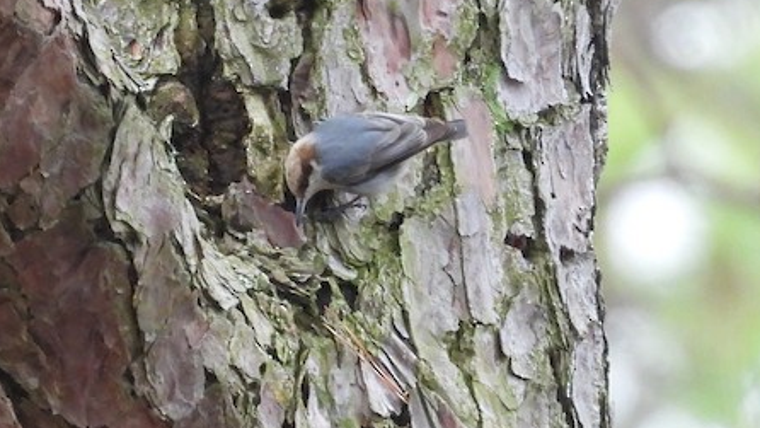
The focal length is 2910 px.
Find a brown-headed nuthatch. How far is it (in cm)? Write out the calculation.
Position in the image: (360, 154)
Endpoints: (285, 179), (459, 123)
Size in pixels = √((459 - 285)² + (179 - 123)²) = 183 px
Real size ≈ 8.8 cm
Depth = focal length · real size / size in pixels = 2910 · 8.8 / 183 = 139.9 cm
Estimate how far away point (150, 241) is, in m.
1.282
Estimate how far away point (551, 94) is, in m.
1.534
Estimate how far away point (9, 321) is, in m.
1.276
